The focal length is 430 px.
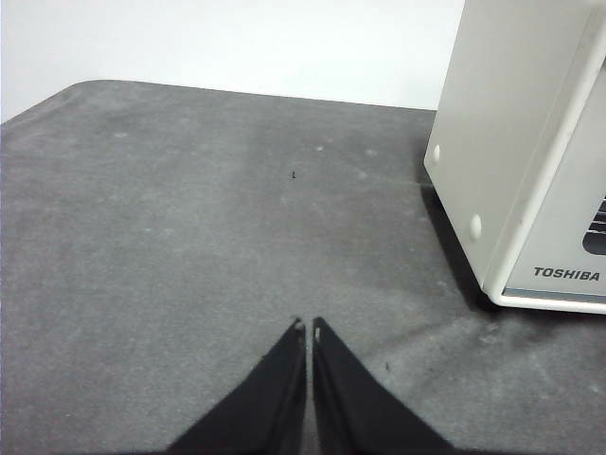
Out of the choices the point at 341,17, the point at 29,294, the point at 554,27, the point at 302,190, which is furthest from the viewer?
the point at 341,17

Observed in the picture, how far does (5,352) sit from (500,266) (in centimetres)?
29.2

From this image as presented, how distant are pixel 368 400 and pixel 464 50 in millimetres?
335

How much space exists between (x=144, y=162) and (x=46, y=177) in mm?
90

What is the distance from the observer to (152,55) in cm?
66.5

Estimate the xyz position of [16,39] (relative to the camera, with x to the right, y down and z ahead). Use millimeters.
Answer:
(-450, -289, 657)

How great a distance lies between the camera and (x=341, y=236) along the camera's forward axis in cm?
36.8

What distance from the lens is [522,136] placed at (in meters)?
0.243

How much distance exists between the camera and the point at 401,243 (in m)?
0.367

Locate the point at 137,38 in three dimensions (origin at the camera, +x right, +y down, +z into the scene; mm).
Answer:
(-259, -285, 651)

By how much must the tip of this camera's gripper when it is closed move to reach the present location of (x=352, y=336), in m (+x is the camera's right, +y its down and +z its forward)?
(0.026, 0.040, 0.151)

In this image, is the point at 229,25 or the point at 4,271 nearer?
the point at 4,271

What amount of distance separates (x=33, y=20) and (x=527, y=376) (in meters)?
0.774

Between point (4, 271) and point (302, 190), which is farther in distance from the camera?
point (302, 190)

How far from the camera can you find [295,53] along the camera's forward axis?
2.151 ft

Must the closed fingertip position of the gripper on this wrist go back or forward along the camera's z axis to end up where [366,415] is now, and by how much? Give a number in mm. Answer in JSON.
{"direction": "back", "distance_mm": 50}

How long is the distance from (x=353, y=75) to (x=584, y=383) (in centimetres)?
53.7

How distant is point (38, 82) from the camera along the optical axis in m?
0.694

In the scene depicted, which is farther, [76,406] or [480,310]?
[480,310]

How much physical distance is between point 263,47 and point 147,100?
7.47 inches

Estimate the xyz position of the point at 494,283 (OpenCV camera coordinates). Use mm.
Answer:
(114, 35, 268)

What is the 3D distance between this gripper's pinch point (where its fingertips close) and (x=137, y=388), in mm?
154

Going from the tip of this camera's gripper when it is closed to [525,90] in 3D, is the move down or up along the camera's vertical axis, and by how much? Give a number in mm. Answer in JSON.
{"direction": "up", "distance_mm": 107}

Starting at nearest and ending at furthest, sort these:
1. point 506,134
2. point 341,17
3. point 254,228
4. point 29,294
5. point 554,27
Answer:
point 554,27, point 506,134, point 29,294, point 254,228, point 341,17

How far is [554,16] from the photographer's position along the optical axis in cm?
21.8

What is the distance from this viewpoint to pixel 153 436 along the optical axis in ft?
0.690

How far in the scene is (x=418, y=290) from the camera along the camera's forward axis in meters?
0.317
